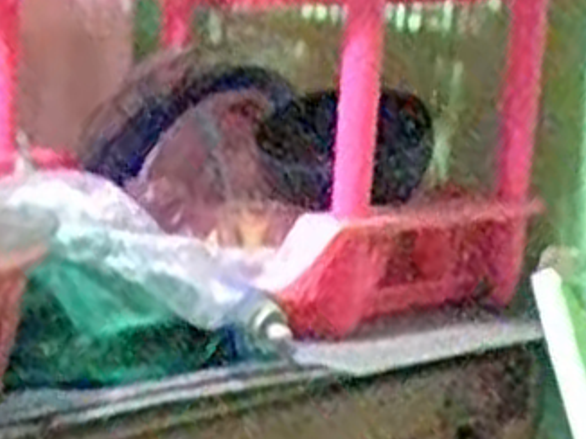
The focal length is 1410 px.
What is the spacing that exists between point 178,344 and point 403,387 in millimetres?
230

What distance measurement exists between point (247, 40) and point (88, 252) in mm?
523

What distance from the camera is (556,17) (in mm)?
1179

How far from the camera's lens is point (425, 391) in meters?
1.103

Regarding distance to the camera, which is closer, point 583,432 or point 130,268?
point 130,268

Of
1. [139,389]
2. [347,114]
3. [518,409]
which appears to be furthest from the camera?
[518,409]

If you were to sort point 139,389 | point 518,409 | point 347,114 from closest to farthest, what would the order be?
1. point 139,389
2. point 347,114
3. point 518,409

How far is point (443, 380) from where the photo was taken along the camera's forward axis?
1.119 metres

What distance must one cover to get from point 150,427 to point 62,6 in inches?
19.77

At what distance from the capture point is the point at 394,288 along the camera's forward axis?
45.97 inches

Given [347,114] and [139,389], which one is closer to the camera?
[139,389]

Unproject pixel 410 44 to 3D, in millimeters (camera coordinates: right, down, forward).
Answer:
(108, -160, 1287)

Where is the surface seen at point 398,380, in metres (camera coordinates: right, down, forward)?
(0.081, 0.124, 1.076)

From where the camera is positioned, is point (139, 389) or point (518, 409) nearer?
point (139, 389)

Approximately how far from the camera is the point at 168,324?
0.917 meters

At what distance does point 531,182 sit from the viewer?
1.211 metres

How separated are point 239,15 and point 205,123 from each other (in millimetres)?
206

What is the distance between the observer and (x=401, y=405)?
1.090 m

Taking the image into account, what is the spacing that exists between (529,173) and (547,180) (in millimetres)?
17

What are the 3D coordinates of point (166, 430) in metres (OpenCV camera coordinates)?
(-0.082, 0.137, 0.912)

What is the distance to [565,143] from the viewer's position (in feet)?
3.949

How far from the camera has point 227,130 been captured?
1171mm

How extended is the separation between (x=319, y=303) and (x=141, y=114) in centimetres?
36.6
